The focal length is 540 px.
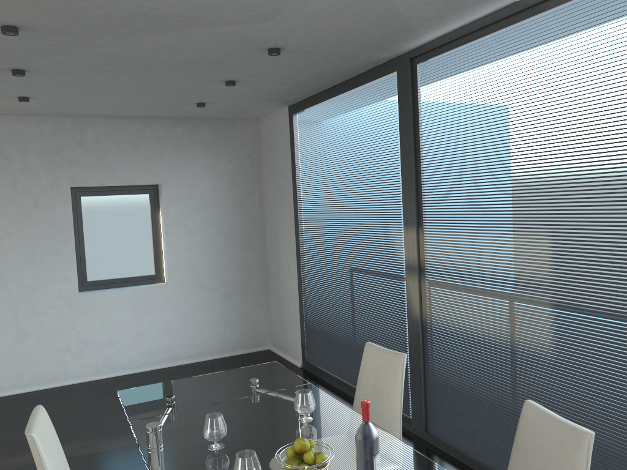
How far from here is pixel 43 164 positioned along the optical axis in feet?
17.6

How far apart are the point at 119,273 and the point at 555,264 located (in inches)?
181

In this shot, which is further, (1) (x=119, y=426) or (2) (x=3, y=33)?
(1) (x=119, y=426)

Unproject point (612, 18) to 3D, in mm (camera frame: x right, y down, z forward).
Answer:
(1320, -955, 2396)

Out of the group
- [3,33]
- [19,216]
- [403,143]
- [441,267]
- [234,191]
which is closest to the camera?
[3,33]

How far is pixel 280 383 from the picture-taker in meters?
2.96

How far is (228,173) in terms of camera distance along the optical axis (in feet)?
20.3

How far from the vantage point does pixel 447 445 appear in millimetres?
3598

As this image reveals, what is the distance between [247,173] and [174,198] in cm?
89

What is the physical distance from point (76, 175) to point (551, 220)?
14.9 ft

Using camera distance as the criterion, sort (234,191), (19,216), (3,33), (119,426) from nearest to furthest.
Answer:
1. (3,33)
2. (119,426)
3. (19,216)
4. (234,191)

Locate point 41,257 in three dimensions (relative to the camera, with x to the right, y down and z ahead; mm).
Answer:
(-2689, 221, 5377)

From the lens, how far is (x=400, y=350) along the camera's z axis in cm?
404

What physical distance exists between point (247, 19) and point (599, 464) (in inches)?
112

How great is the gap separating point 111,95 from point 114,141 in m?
1.13

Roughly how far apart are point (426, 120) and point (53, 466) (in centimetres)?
285

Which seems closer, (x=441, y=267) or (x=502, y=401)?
(x=502, y=401)

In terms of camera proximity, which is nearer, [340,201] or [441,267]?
[441,267]

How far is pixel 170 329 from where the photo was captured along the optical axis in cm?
595

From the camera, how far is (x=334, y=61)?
385 cm

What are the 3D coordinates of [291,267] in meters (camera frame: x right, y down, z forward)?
(-0.24, 0.34, 5.75)

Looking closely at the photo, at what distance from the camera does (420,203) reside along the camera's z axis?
145 inches

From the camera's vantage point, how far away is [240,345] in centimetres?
631
